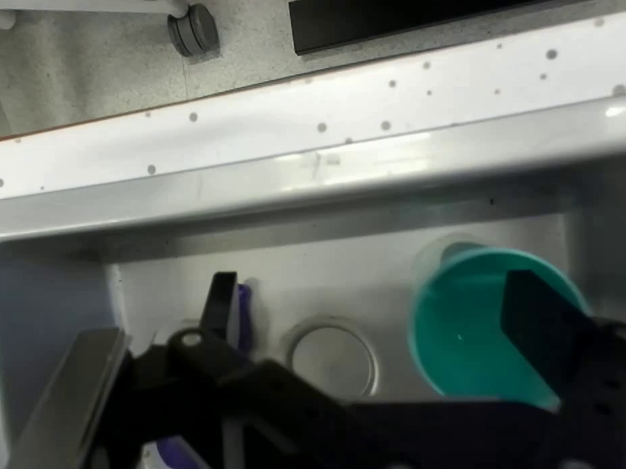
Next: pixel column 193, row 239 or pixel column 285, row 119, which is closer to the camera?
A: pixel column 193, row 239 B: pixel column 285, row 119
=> B
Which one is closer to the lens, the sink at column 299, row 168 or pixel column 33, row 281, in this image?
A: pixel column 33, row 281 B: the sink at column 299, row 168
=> B
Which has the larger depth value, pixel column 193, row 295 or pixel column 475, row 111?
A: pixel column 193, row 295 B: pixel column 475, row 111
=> A
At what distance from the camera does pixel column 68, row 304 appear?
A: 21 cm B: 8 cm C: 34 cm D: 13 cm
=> A
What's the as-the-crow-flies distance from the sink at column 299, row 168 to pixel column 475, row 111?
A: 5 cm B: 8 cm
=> A
